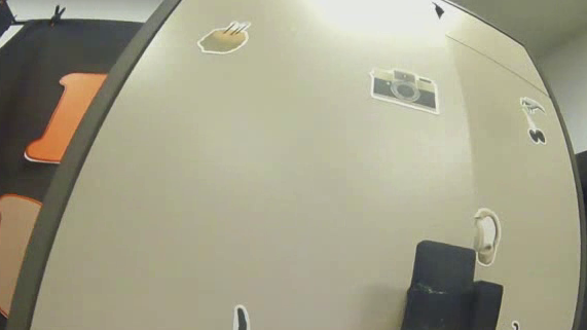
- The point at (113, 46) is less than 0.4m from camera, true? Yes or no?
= No
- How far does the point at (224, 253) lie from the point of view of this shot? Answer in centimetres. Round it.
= 18
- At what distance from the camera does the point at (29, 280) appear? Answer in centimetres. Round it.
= 14
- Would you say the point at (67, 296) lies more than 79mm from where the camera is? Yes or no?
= Yes
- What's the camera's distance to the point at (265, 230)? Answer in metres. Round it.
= 0.19
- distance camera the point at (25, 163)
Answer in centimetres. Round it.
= 56
